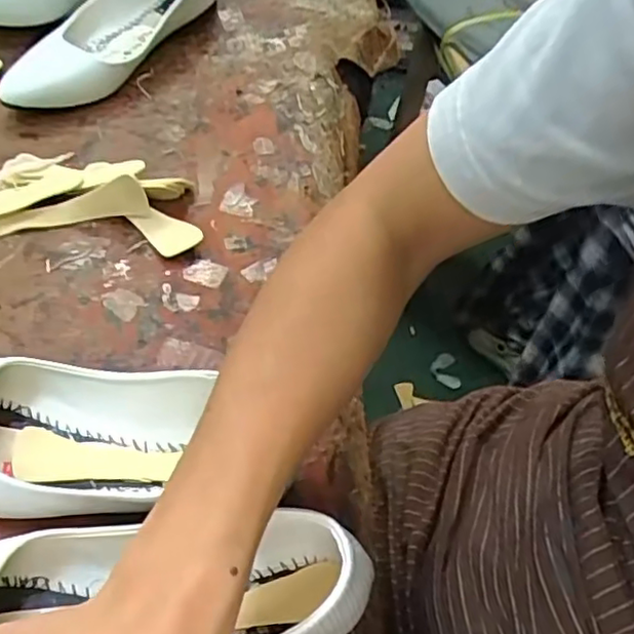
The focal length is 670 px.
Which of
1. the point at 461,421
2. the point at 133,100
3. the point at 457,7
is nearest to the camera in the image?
the point at 461,421

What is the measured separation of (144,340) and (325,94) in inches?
13.36

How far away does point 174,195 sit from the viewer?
0.535 metres

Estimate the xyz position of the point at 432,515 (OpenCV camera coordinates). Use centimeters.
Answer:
(7.6, 13.1, 43.3)

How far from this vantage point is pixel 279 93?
65.1 cm

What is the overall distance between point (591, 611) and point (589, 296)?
2.030 ft

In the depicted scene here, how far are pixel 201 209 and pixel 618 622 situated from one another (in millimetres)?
398

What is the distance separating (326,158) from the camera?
60.2cm

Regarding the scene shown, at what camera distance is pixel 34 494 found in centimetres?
33.2

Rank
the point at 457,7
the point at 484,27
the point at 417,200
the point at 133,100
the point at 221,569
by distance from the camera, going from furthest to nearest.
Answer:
the point at 457,7, the point at 484,27, the point at 133,100, the point at 417,200, the point at 221,569

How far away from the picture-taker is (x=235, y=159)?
22.66 inches

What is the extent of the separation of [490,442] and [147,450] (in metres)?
0.238

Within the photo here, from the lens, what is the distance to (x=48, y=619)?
23.5 centimetres

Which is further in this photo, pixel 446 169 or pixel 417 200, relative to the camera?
pixel 417 200

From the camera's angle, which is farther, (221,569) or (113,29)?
(113,29)

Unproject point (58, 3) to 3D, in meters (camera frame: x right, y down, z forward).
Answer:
(-0.254, -0.304, 0.675)

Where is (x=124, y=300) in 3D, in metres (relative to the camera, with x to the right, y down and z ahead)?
(-0.137, -0.011, 0.467)

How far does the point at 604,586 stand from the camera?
0.317 metres

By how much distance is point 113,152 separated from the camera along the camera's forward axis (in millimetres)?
564

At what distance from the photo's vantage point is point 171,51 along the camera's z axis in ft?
2.180

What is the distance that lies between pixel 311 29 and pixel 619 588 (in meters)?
0.598

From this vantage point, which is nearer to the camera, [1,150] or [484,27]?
[1,150]

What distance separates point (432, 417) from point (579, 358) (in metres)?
0.439
